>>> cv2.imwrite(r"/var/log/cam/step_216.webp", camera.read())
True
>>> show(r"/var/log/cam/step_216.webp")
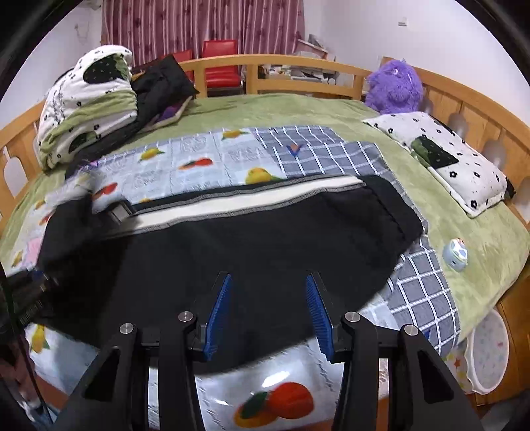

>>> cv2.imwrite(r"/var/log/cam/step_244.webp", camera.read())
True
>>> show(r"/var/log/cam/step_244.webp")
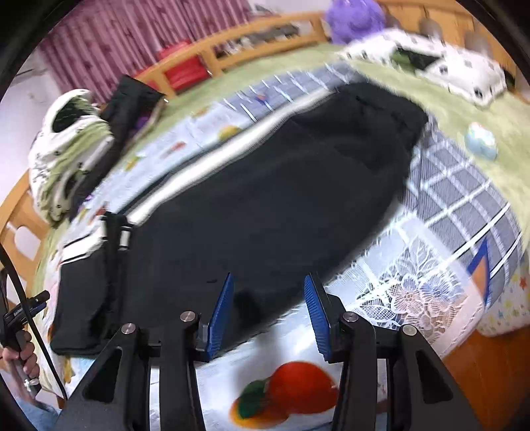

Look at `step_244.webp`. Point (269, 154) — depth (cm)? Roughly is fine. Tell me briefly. Point (269, 154) sits 23 cm from the camera.
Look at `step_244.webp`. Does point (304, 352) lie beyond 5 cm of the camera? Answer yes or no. Yes
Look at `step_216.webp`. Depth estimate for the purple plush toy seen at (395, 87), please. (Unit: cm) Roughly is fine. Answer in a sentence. The depth of the purple plush toy seen at (395, 87) is 71 cm.
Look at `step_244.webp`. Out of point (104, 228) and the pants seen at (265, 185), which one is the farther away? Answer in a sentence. Given point (104, 228) and the pants seen at (265, 185), the farther one from the lens is point (104, 228).
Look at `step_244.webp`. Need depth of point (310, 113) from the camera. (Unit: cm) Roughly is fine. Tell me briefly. In camera coordinates, point (310, 113) has a depth of 22 cm.
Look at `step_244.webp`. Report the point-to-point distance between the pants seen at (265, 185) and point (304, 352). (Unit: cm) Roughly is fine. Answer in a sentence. The 3D distance between the pants seen at (265, 185) and point (304, 352) comes to 15 cm.
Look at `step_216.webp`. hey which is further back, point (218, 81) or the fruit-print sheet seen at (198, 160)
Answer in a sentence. Ranking point (218, 81) and the fruit-print sheet seen at (198, 160) by depth, the farther comes out as point (218, 81).
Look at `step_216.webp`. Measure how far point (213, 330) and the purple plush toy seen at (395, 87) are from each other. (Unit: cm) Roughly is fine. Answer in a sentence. A string stretched from point (213, 330) to the purple plush toy seen at (395, 87) would measure 119 cm.
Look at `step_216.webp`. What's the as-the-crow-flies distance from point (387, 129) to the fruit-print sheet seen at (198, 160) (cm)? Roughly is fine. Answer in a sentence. The distance of point (387, 129) from the fruit-print sheet seen at (198, 160) is about 74 cm.
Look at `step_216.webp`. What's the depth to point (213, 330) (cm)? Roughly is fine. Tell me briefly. The distance from the camera to point (213, 330) is 7 cm.
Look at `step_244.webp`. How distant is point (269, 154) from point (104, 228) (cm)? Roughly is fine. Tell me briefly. Between point (104, 228) and point (269, 154), the distance is 26 cm.
